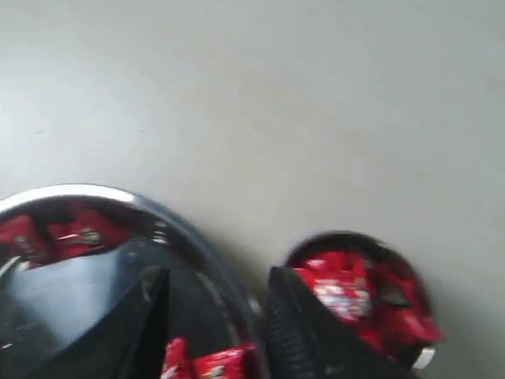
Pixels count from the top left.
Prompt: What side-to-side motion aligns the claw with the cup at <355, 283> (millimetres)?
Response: 58 millimetres right

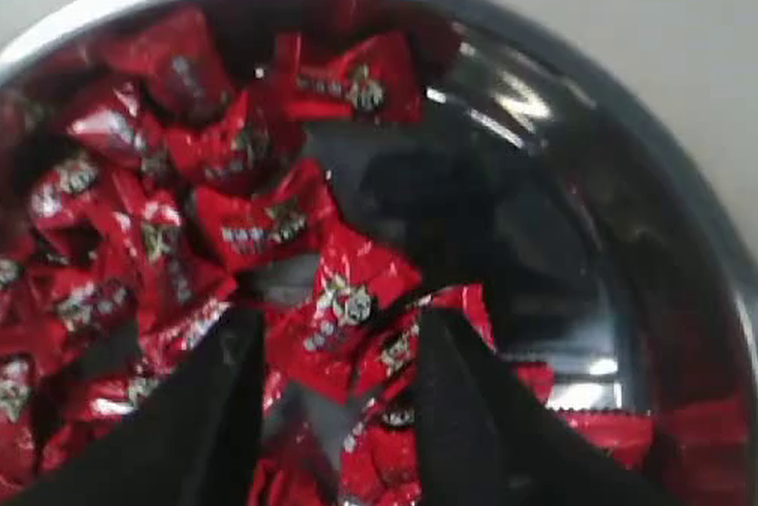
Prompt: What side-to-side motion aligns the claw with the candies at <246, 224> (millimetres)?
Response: 25 millimetres left

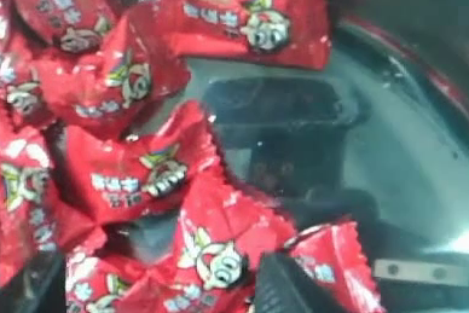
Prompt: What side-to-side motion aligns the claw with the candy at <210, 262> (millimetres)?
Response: 11 millimetres right

